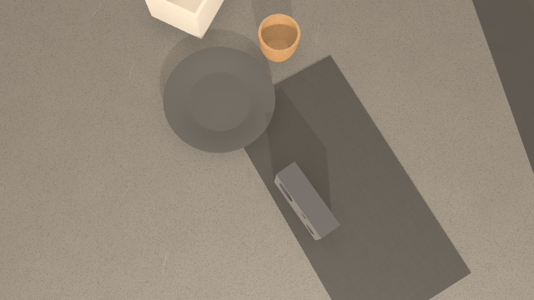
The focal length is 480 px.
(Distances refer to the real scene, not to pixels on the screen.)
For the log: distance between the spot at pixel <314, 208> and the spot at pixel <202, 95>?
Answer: 27.3 cm
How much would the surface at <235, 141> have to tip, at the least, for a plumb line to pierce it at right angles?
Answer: 18°
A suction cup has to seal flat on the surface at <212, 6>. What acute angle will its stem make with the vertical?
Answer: 90°
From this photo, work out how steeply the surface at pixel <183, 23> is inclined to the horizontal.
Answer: 90°
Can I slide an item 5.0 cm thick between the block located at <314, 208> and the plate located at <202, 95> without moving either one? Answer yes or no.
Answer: Yes
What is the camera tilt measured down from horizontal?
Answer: 77°
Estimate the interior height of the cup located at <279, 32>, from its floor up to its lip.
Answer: 6.1 cm
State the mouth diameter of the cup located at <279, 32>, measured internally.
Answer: 5.9 cm
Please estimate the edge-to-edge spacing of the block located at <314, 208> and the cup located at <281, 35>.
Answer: 18.0 cm
